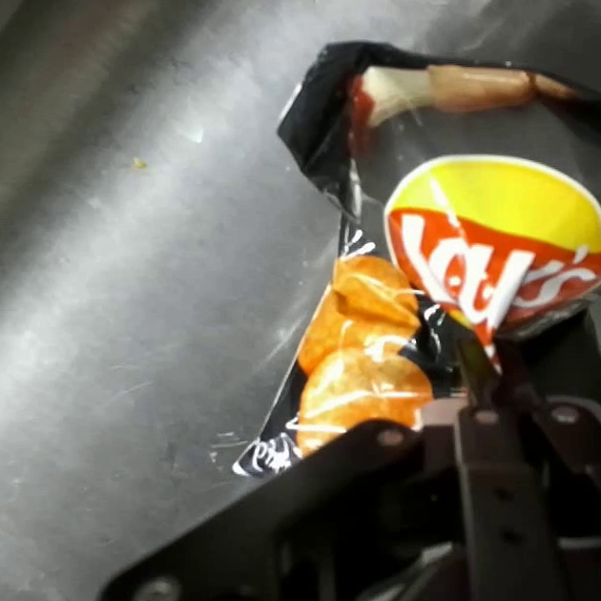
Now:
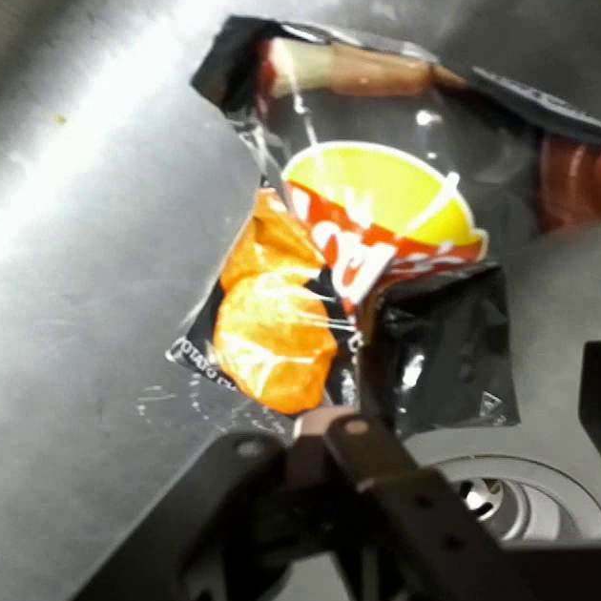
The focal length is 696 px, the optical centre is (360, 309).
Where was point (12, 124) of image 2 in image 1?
[94, 170]
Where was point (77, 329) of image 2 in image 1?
[151, 374]
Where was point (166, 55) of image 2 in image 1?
[249, 99]
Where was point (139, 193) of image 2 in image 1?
[218, 237]
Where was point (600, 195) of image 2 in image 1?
moved
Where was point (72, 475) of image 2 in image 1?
[140, 522]
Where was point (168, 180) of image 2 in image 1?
[247, 224]
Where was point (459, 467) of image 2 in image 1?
hidden
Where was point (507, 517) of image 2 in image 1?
hidden
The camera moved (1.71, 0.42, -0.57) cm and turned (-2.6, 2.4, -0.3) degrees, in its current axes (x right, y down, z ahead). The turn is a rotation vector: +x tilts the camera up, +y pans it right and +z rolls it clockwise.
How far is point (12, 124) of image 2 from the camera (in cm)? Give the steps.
Match in image 1: (94, 170)
Lens distortion: small
With the camera's turn undone = (94, 170) rotated by (2.6, -2.4, 0.3) degrees = (58, 133)
Shift in x = 58 - 12 = 46 px
Pixels from centre = 58 - 360 = -302 px
Depth = (focal length * move right - pixels from centre * move ahead) / shift = (696 * 1.71 - (-302) * (-0.57)) / 46 = (1190.16 - 172.14) / 46 = 1018.02 / 46 = 22.1 cm
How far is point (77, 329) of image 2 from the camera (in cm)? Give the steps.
Match in image 1: (151, 374)
Lens distortion: small
With the camera's turn undone = (151, 374) rotated by (2.6, -2.4, 0.3) degrees = (119, 342)
Shift in x = 119 - 77 = 42 px
Pixels from centre = 119 - 360 = -241 px
Depth = (focal length * move right - pixels from centre * move ahead) / shift = (696 * 1.71 - (-241) * (-0.57)) / 42 = (1190.16 - 137.37) / 42 = 1052.79 / 42 = 25.1 cm
